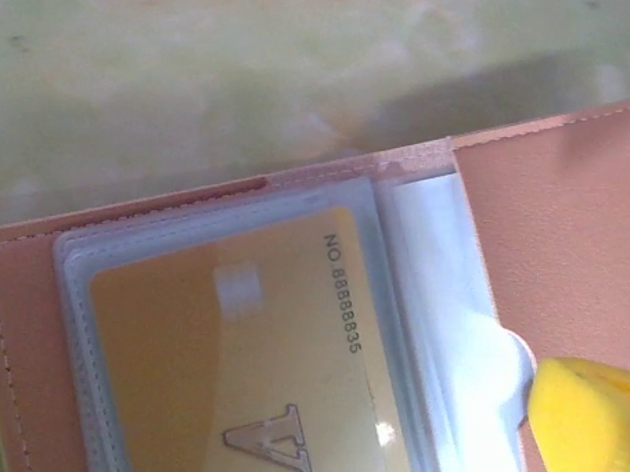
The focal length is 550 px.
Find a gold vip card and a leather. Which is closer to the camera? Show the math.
Gold vip card: pixel (243, 346), depth ≈ 9.8 cm
Leather: pixel (580, 197), depth ≈ 12.1 cm
Comparison: 9.8 < 12.1
Closer to the camera: gold vip card
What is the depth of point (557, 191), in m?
0.120
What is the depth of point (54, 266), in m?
0.097
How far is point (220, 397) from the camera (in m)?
0.096
